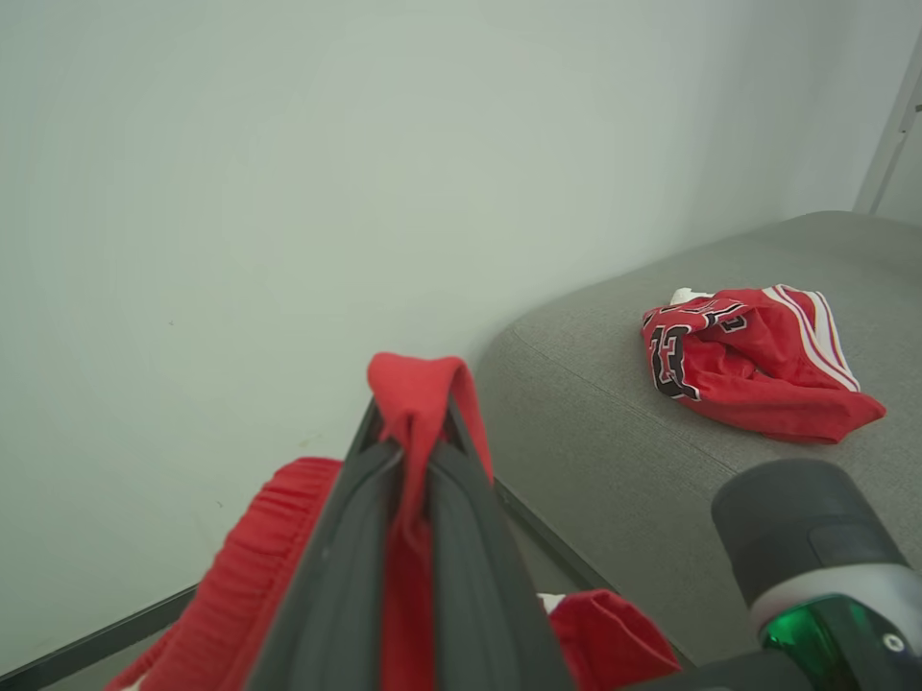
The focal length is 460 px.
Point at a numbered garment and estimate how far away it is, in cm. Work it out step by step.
Location: (745, 358)
Edge pixels: (653, 378), (845, 360)
Span in the image = √((845 - 653)² + (378 - 360)²) = 193 px
Actual span ≈ 18.3 cm
Depth = focal length × actual span / span in the image = 460 × 18.3 / 193 = 43.6 cm
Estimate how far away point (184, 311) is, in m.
0.456
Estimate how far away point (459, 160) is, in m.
0.540
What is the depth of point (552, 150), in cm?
60.4
